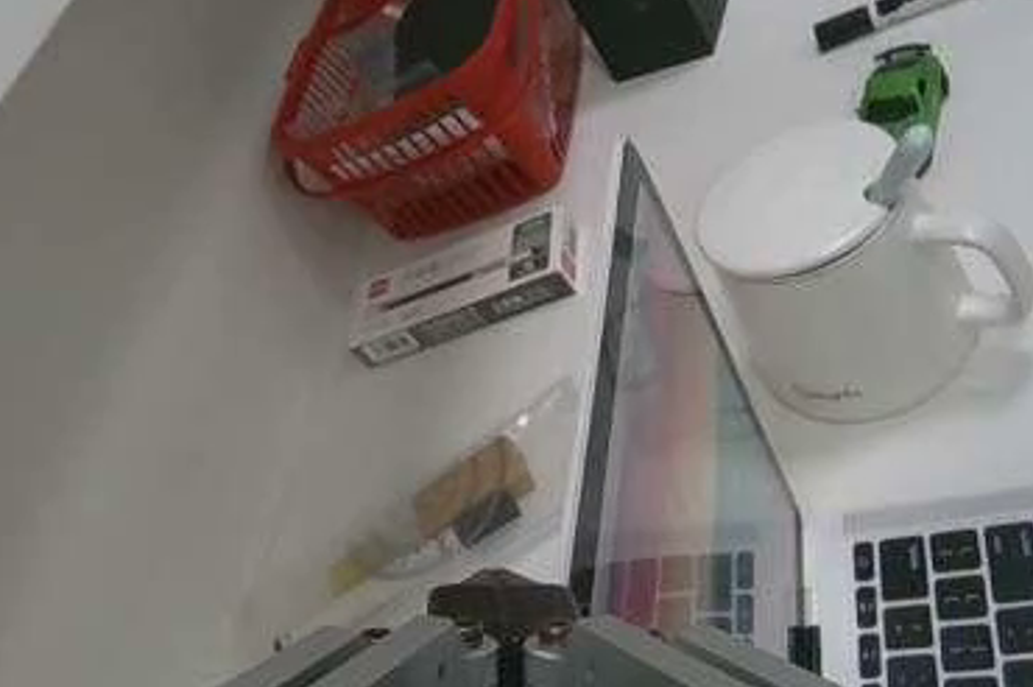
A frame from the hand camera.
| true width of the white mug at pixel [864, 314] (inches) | 5 |
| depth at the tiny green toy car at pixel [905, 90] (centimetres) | 54 |
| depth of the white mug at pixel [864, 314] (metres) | 0.42 |
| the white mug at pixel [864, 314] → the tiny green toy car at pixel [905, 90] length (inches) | 7 |
